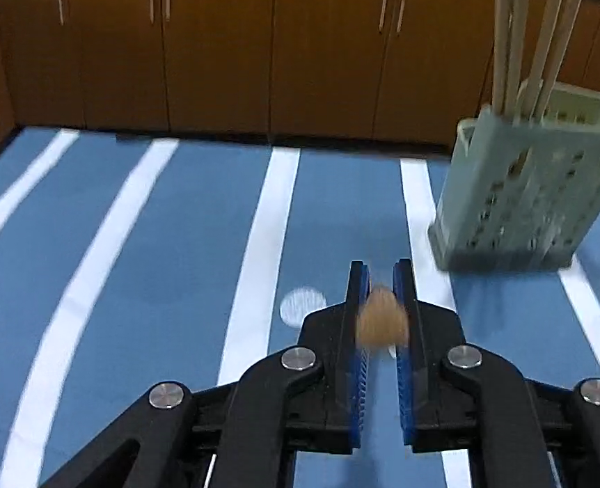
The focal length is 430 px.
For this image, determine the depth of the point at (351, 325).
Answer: 90 mm.
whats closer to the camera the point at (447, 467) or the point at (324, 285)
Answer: The point at (447, 467).
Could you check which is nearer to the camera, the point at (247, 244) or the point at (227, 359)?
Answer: The point at (227, 359).
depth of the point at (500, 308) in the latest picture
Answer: 300 mm.
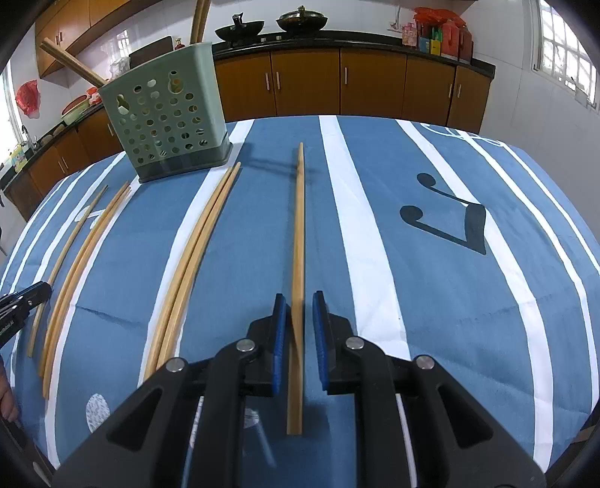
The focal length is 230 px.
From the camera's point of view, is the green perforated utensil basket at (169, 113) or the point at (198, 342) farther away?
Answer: The green perforated utensil basket at (169, 113).
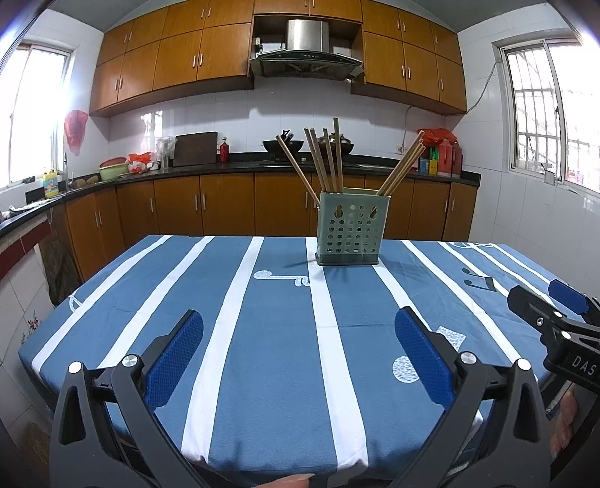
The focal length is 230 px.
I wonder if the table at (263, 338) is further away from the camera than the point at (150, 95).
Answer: No.
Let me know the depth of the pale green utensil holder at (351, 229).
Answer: 429 mm.
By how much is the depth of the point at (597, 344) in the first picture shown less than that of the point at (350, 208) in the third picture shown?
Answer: 142 mm.
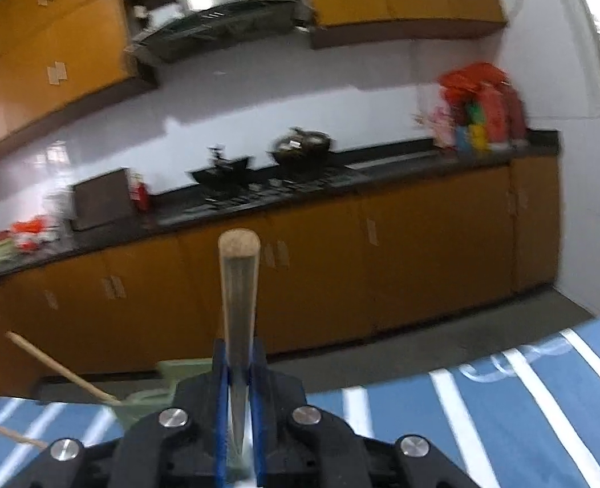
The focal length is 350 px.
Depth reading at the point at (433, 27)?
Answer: 1560 mm.
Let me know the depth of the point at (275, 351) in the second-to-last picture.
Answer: 242 mm.
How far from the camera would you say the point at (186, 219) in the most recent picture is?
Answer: 1407 mm.
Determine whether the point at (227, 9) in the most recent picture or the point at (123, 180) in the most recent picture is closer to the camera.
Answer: The point at (227, 9) in the most recent picture.
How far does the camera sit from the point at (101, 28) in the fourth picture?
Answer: 1292 mm.
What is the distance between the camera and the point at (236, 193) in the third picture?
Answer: 1491 mm.
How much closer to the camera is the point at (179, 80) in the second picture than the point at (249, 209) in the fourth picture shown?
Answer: 1239 mm.
